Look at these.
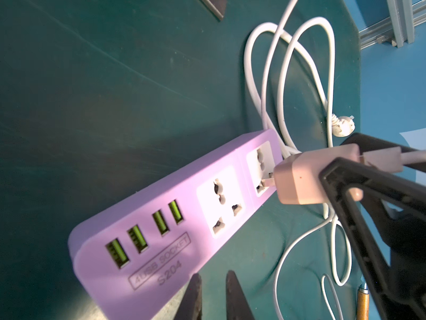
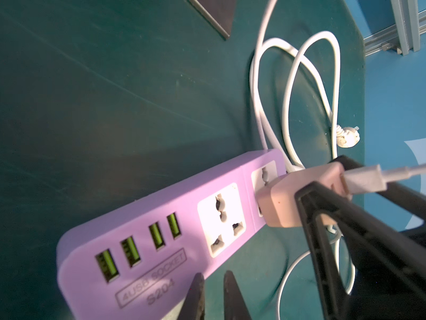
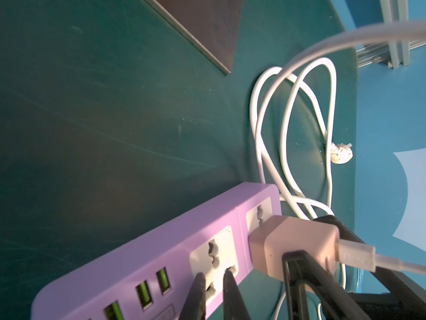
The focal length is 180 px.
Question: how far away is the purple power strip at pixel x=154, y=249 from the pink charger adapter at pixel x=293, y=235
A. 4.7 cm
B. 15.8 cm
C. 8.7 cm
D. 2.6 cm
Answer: C

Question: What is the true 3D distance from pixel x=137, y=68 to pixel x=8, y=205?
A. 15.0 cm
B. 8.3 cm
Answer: B

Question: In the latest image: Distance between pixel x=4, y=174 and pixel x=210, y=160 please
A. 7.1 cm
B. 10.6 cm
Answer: B

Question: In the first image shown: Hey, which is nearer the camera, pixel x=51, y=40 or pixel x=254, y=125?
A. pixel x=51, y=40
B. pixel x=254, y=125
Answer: A

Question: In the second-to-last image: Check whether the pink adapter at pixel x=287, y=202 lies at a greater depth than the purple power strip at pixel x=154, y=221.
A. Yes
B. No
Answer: A

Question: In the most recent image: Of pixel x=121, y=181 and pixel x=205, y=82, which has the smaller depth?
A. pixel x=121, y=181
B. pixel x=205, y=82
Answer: A

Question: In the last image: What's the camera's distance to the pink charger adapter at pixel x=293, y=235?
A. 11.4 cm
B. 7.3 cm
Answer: A

